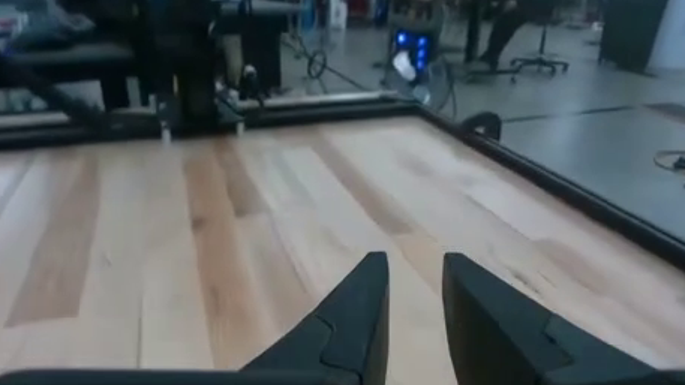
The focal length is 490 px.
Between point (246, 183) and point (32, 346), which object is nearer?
point (32, 346)

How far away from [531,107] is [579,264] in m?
4.111

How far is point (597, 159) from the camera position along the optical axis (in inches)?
124.78

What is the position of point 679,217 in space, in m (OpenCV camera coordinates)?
(1.773, 0.135, 2.458)

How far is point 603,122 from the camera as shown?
3.924m

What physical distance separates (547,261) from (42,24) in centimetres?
111.9

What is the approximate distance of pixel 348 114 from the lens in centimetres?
84.5

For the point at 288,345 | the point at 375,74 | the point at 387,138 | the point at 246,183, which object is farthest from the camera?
the point at 375,74

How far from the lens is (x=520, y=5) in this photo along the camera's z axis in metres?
4.891

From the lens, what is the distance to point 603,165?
3.092 metres

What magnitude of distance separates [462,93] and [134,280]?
14.624 feet

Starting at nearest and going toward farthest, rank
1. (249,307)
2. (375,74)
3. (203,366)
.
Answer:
(203,366)
(249,307)
(375,74)

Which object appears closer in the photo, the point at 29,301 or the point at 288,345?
the point at 288,345

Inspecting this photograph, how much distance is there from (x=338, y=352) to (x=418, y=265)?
1.254ft

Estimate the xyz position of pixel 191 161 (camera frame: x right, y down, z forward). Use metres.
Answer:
(-0.199, -0.042, 0.658)

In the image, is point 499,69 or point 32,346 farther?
point 499,69

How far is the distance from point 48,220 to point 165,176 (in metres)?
0.142

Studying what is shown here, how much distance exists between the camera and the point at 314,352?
6.4 centimetres

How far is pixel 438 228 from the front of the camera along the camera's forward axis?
498mm

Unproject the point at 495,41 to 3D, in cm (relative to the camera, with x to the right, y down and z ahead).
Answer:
(157.1, -155.2, 490.7)

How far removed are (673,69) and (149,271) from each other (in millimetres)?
6044

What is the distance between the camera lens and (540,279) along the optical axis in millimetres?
418

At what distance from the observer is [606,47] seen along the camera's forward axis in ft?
17.216
